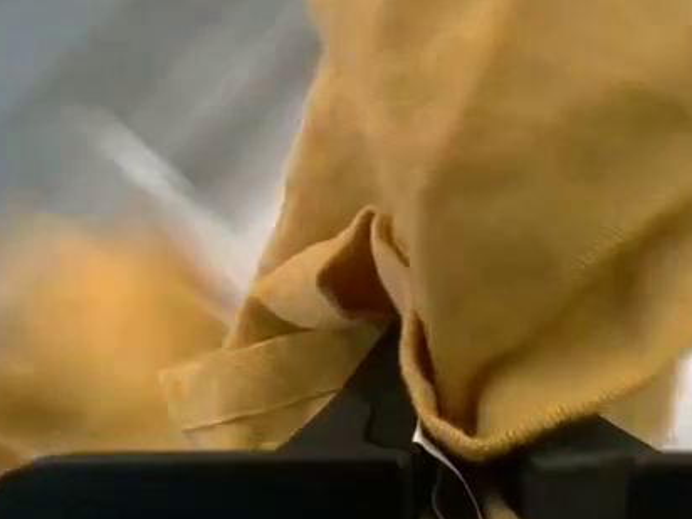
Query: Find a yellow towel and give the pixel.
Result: 424,398
